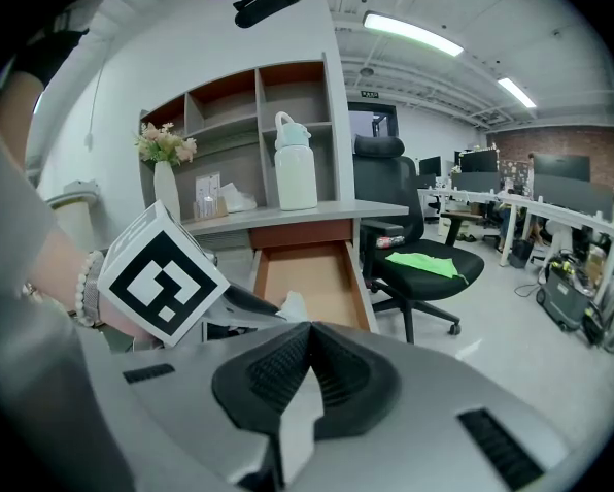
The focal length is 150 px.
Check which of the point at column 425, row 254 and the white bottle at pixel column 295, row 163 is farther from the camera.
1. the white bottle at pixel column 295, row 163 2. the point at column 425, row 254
2. the point at column 425, row 254
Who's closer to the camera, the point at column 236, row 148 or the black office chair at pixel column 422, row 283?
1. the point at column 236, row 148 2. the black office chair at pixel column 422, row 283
2. the black office chair at pixel column 422, row 283
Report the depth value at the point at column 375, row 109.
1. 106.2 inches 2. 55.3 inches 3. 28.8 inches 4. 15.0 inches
1. 106.2 inches
